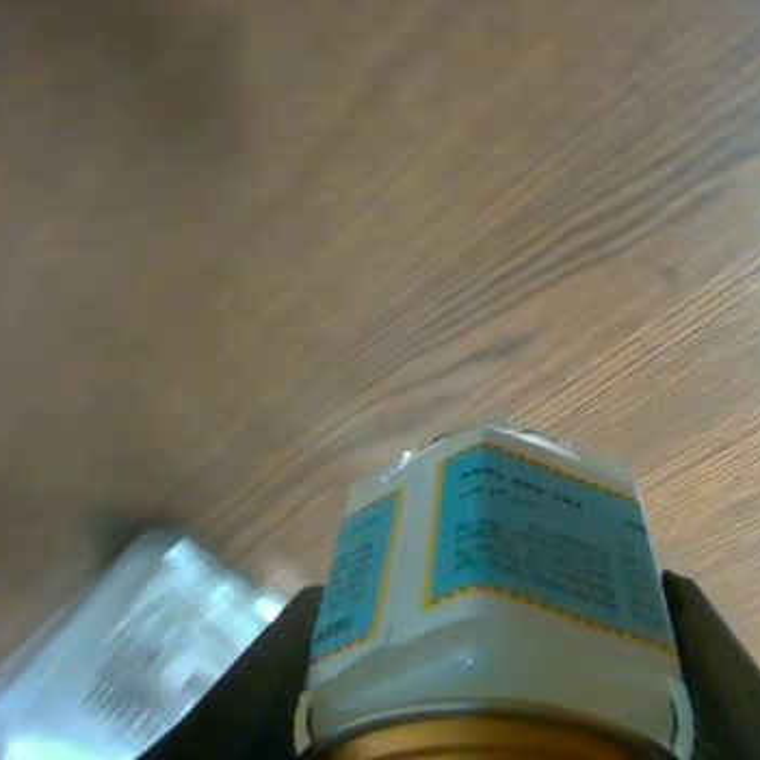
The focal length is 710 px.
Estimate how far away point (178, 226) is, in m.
0.24
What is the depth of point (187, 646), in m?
0.27
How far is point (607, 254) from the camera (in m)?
0.22
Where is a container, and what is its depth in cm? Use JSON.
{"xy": [494, 644], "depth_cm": 6.7}
